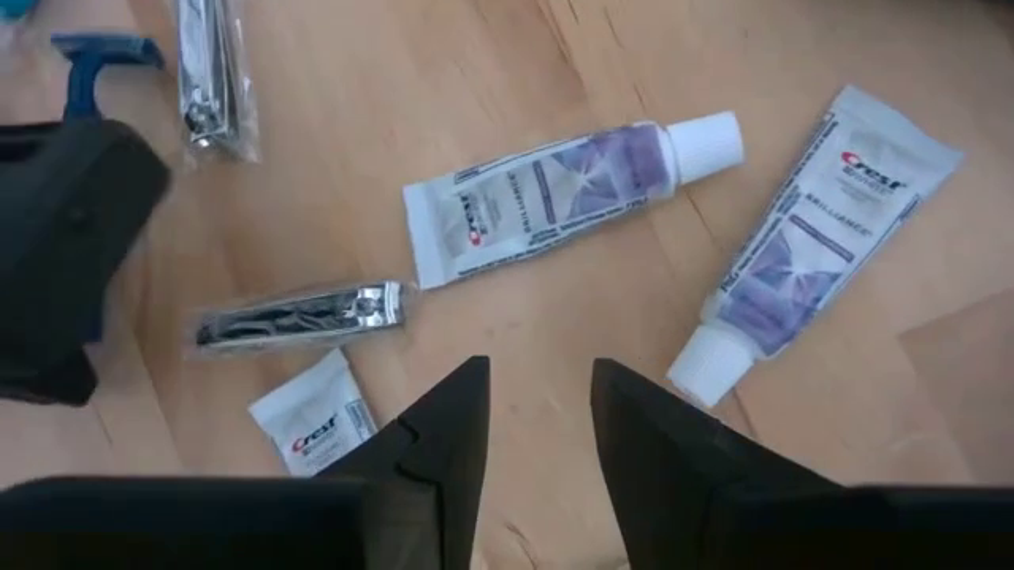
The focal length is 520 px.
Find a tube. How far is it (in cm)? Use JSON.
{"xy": [875, 167], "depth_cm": 14.3}
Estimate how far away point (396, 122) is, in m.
0.176
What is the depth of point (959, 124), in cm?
14.6
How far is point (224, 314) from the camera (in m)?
0.177
